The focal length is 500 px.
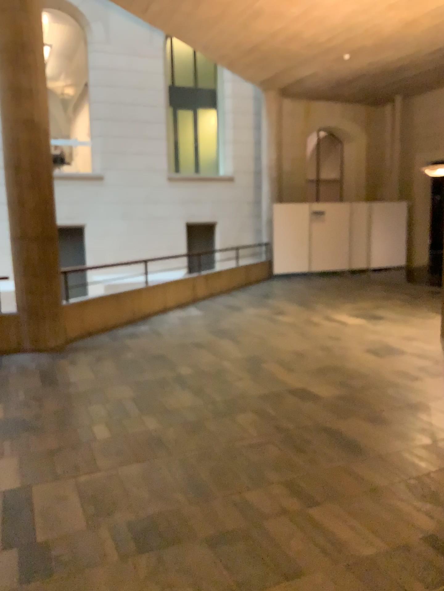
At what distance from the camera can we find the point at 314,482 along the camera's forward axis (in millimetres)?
2926

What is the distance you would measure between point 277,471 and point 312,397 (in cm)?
130

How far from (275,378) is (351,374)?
0.74 m

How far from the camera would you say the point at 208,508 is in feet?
8.87

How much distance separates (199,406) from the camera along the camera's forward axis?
4.16 meters

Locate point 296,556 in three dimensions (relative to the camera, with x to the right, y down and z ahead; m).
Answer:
(0.34, 1.21, 2.30)

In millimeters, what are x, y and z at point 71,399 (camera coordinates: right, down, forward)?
(-1318, 922, 4359)

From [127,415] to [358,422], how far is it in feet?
5.90

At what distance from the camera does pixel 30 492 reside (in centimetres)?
291

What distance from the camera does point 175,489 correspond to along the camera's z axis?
2.90 metres

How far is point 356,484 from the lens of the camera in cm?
288

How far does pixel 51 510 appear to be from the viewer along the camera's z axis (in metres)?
2.72

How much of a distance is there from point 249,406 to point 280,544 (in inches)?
69.6

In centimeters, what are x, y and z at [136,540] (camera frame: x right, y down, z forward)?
(-42, 121, 244)

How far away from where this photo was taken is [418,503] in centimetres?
268

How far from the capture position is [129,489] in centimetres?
291
